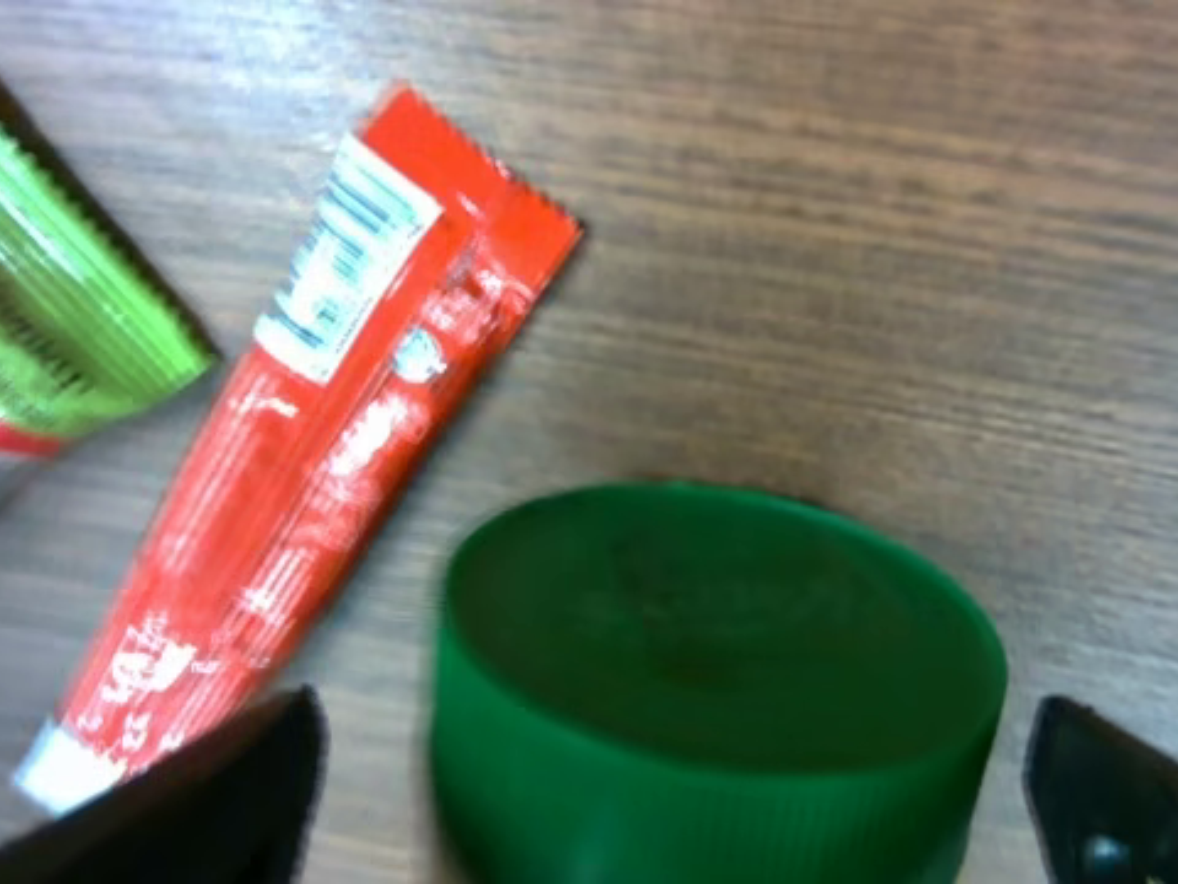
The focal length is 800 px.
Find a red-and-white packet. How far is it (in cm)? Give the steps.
Pixel: (440, 244)
Opposite edges: (201, 430), (366, 538)
Apparent span = √((366 − 201)² + (538 − 430)²) = 197 px
Actual span ≈ 3.1 cm
Depth = focal length × actual span ÷ apparent span = 800 × 3.1 ÷ 197 = 12.6 cm
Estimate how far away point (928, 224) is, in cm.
11.2
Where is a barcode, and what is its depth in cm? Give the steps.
Pixel: (379, 212)
Opposite edges: (272, 355), (397, 170)
Apparent span = √((397 − 272)² + (355 − 170)²) = 223 px
Actual span ≈ 3.3 cm
Depth = focal length × actual span ÷ apparent span = 800 × 3.3 ÷ 223 = 11.8 cm
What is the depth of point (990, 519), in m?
0.123
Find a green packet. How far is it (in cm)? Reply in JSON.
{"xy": [52, 345], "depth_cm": 12.1}
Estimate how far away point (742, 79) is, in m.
0.110
